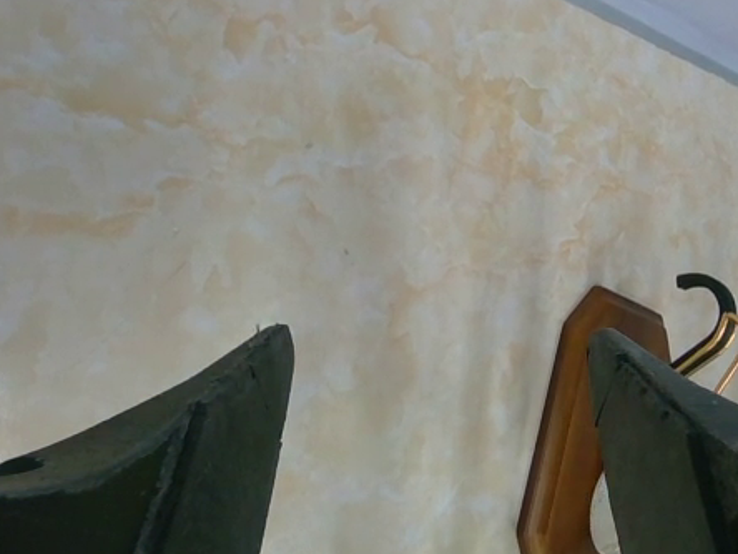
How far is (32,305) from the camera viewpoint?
27.0cm

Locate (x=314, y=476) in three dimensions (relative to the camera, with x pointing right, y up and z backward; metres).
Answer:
(-0.028, -0.104, -0.347)

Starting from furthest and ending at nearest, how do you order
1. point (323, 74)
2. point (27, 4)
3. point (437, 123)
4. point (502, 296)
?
point (502, 296)
point (437, 123)
point (323, 74)
point (27, 4)

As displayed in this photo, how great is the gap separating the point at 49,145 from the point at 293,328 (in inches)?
5.33

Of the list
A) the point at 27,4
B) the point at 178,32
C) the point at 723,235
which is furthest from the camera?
the point at 723,235

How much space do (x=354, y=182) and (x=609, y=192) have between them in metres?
0.229

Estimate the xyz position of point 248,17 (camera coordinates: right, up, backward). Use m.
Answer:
(-0.057, 0.123, -0.312)

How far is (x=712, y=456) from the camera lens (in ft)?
0.255

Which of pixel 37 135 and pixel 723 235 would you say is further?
pixel 723 235

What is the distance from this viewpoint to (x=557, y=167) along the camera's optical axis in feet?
1.449

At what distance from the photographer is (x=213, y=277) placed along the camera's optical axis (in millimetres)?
311

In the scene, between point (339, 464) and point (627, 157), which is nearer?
point (339, 464)

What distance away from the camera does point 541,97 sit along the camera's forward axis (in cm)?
42.9

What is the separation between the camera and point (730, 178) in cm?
58.4

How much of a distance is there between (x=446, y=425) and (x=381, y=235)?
0.125m

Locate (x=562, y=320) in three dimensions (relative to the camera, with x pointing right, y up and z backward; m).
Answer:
(0.139, -0.031, -0.454)

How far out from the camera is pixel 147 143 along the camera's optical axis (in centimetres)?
29.0

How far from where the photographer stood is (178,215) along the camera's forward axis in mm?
300

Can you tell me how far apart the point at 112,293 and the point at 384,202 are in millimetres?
148

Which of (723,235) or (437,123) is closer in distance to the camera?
(437,123)

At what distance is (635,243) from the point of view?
0.499 m

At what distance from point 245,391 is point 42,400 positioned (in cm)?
19.3

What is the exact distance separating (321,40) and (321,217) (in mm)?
90
